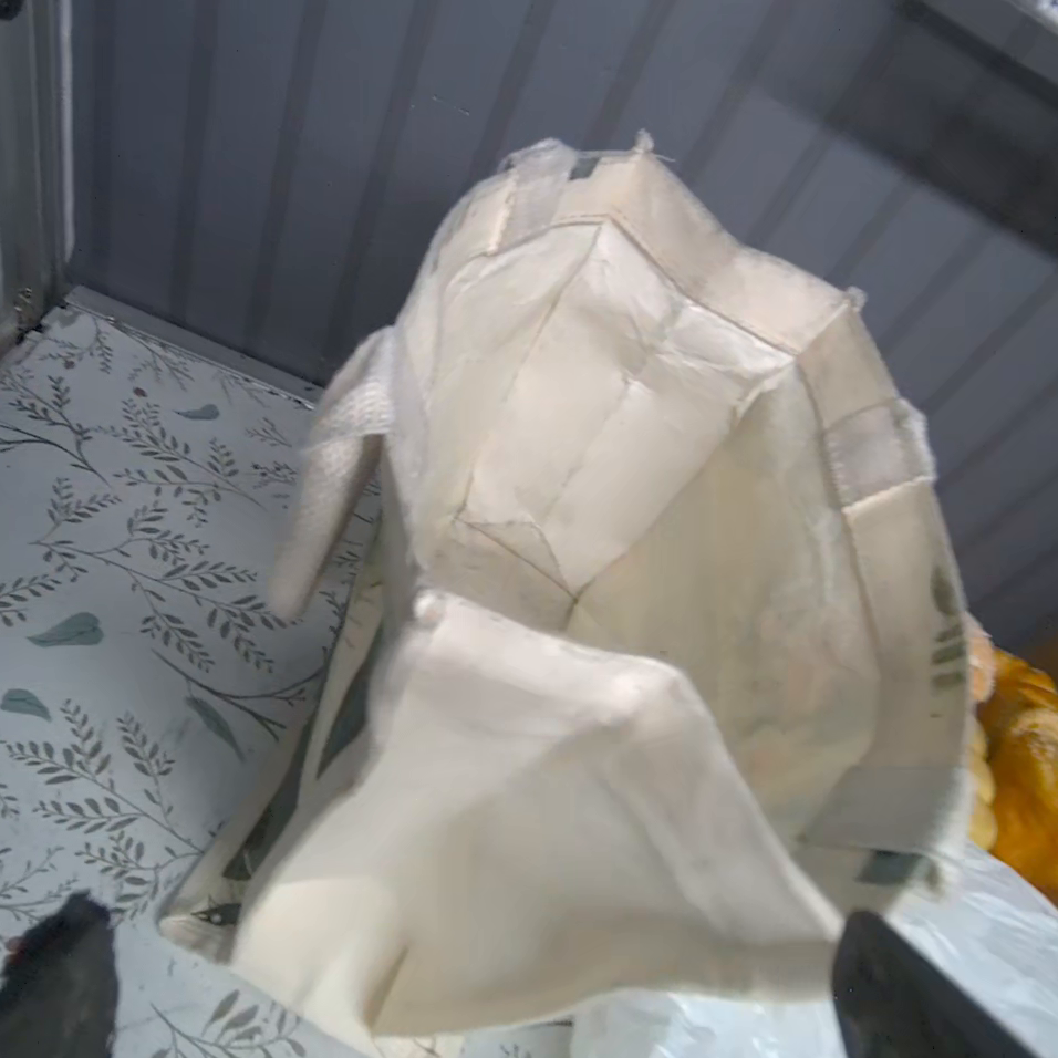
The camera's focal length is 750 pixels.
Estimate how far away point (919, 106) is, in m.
0.398
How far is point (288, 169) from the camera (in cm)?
46.7
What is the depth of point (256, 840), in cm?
34.0
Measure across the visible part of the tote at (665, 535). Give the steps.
Actual size ≈ 28.1 cm
Opposite edges: (518, 1023), (752, 250)
Size in the image = √((752 − 518)² + (1023 − 250)²) = 808 px
